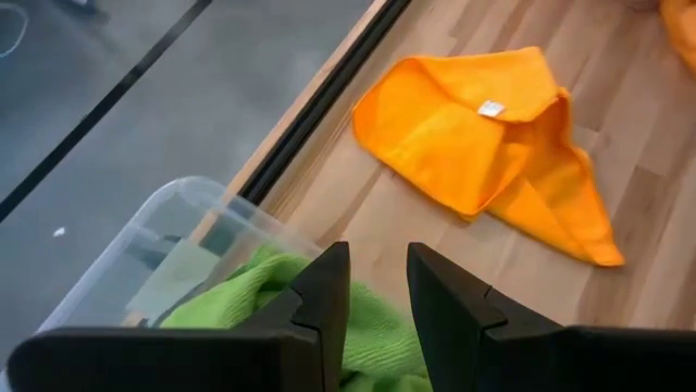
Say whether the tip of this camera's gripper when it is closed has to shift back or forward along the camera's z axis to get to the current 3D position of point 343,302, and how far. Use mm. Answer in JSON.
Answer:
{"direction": "back", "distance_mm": 25}

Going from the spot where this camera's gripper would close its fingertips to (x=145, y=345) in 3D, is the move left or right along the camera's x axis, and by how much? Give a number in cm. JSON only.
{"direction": "left", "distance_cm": 3.0}

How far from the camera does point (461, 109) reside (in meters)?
0.381

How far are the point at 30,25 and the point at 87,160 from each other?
957mm

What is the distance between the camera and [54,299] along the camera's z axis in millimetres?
1276

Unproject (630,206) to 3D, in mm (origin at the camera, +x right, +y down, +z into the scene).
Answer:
(282, 7, 351)

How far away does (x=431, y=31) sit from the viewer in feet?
1.482

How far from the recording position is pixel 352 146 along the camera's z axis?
0.401m

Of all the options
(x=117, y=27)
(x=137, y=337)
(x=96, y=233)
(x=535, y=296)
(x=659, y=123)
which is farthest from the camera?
(x=117, y=27)

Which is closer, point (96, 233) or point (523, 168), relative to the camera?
point (523, 168)

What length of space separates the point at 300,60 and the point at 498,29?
1258 millimetres

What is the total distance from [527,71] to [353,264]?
0.275m

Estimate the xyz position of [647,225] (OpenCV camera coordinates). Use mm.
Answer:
(292, 26, 342)

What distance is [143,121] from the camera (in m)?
1.525

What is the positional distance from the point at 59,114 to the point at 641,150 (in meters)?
2.056

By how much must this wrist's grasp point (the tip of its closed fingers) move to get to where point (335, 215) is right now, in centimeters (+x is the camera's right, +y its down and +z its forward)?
(-2.6, -0.2, 26.5)

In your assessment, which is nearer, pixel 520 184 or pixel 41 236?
pixel 520 184

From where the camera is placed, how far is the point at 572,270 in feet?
1.096

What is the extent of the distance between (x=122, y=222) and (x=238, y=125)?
58.9 centimetres

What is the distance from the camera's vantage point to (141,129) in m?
1.509

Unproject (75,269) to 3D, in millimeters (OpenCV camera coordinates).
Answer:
(-1032, 264, 1309)

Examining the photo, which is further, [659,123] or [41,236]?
[41,236]

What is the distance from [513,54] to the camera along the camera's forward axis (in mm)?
395

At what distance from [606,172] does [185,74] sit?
5.543 ft

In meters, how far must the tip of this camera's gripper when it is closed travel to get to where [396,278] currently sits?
0.246

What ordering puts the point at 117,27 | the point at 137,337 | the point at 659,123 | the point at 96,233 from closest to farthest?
the point at 137,337 → the point at 659,123 → the point at 96,233 → the point at 117,27

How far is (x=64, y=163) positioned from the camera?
4.867 feet
